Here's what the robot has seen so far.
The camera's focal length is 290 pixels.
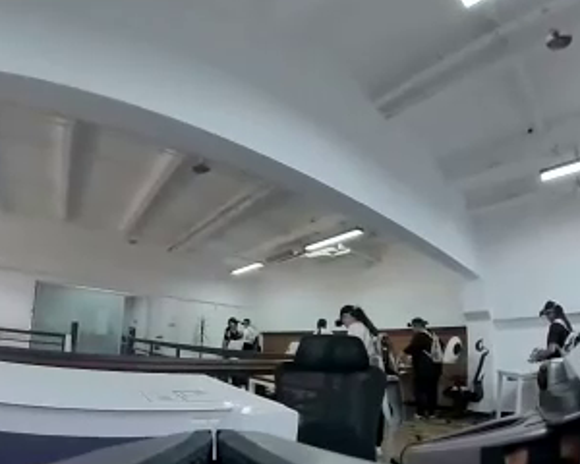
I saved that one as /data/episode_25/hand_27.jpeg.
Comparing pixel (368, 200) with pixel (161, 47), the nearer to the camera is pixel (161, 47).
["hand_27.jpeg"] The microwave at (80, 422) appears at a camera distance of 0.19 m.
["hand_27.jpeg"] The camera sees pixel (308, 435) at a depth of 1.12 m.
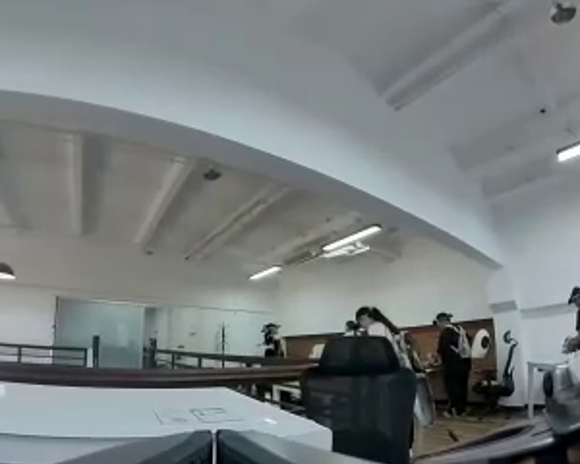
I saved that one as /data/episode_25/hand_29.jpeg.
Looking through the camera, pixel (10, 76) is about 0.91 m away.
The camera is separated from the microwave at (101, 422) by 0.21 m.
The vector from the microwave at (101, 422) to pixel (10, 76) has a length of 1.60 m.
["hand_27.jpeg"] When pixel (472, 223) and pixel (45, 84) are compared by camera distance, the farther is pixel (472, 223).
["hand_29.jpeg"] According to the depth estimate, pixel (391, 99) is 3.07 m from the camera.
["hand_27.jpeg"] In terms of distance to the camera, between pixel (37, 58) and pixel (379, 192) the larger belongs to pixel (379, 192).
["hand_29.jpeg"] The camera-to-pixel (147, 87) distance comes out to 1.36 m.
